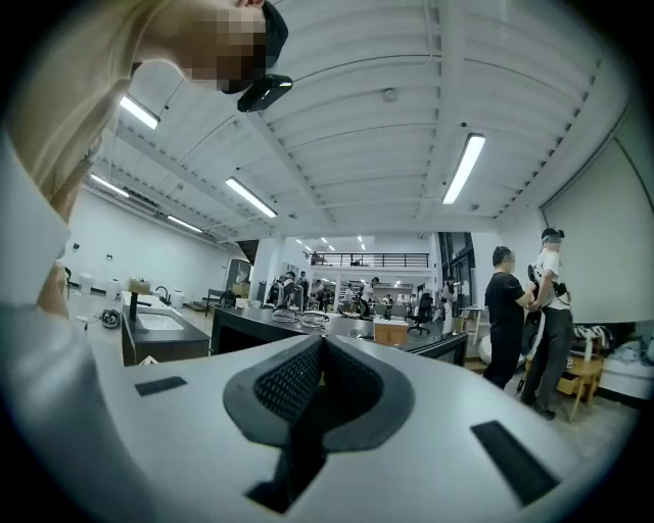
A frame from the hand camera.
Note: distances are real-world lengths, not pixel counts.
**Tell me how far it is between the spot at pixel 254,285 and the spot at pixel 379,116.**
Around 14.3 ft.

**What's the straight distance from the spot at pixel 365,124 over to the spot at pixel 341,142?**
Around 1.2 ft.

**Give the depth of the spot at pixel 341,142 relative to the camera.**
Around 5.3 ft.

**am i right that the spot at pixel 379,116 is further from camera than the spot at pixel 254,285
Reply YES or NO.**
NO.

